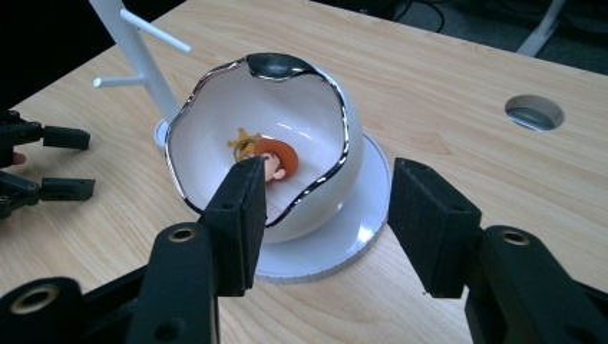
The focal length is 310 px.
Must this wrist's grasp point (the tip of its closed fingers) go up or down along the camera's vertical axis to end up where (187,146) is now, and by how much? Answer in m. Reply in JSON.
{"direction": "up", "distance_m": 0.025}

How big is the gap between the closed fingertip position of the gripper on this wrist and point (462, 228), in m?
0.049

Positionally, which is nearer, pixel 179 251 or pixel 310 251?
pixel 179 251

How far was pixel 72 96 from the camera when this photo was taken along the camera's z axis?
0.417m

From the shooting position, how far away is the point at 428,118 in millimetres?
312

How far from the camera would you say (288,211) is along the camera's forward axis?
0.177 meters

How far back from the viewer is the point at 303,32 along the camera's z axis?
1.423 feet

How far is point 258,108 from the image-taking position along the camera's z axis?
269mm

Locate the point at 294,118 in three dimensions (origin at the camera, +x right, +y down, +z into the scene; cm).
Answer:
(-0.7, -4.5, 26.5)

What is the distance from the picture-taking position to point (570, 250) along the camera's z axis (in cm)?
22.2

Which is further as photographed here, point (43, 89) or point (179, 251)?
point (43, 89)

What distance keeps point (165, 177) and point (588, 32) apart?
5.887 ft

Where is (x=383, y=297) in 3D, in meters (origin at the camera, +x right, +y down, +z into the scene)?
(0.057, 0.089, 0.220)

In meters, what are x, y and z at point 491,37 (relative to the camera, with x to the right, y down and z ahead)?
(0.823, -0.587, 1.356)

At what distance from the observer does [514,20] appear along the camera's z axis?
4.602 ft

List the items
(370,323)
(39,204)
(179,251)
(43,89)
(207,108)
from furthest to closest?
(43,89) > (39,204) > (207,108) > (370,323) > (179,251)

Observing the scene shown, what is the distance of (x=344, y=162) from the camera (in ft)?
0.592

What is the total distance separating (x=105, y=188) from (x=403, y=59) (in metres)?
0.359

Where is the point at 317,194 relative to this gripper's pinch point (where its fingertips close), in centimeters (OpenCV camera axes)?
(-0.1, 0.6, 6.5)

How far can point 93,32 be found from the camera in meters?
0.571

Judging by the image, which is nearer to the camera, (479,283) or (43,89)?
(479,283)

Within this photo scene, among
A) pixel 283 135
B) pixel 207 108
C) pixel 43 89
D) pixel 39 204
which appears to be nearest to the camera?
pixel 207 108

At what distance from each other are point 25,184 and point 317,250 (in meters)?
0.253

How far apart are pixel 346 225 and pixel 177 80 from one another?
0.998ft

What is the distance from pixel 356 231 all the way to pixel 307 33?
306mm

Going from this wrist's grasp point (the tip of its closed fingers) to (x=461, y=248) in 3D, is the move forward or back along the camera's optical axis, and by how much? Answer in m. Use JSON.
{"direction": "back", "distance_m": 0.038}

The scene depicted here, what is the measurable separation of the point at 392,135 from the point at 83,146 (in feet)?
1.102
